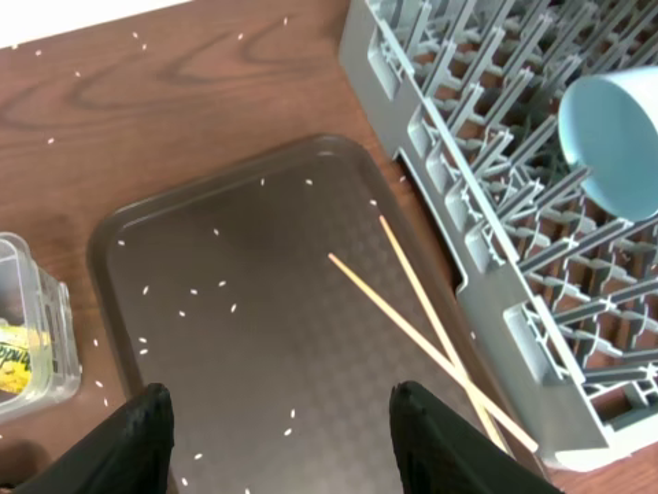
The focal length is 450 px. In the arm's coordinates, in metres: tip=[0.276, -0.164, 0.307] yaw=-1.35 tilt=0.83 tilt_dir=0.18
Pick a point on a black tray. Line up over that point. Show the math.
Black tray: at (305, 351)
Where the gripper would land: (265, 417)
Error right in the picture ≈ 0.034 m
Error up in the picture ≈ 0.055 m
Picture right, in the arm's axes = (cos(yaw), sin(yaw)) = (cos(-1.35), sin(-1.35)) = (0.219, -0.976)
Picture up, in the arm's axes = (-sin(yaw), cos(yaw)) = (0.976, 0.219)
Move = error right * picture right + error up * picture up = 0.034 * (0.219, -0.976) + 0.055 * (0.976, 0.219) = (0.061, -0.021) m
New position = tip + move = (0.276, -0.164) + (0.061, -0.021) = (0.337, -0.185) m
Length of the move = sqrt(0.061^2 + (-0.021)^2) = 0.065 m
Lined up before the move (within 0.02 m)? 0.065 >= 0.02, so no
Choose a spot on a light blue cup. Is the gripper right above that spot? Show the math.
Light blue cup: at (638, 122)
Where the gripper would land: (265, 417)
Error right in the picture ≈ 0.259 m
Error up in the picture ≈ 0.195 m
Picture right, in the arm's axes = (cos(yaw), sin(yaw)) = (cos(-1.35), sin(-1.35)) = (0.219, -0.976)
Picture up, in the arm's axes = (-sin(yaw), cos(yaw)) = (0.976, 0.219)
Move = error right * picture right + error up * picture up = 0.259 * (0.219, -0.976) + 0.195 * (0.976, 0.219) = (0.247, -0.210) m
New position = tip + move = (0.276, -0.164) + (0.247, -0.210) = (0.523, -0.374) m
Length of the move = sqrt(0.247^2 + (-0.210)^2) = 0.324 m
Lined up (within 0.02 m)? 0.324 >= 0.02, so no
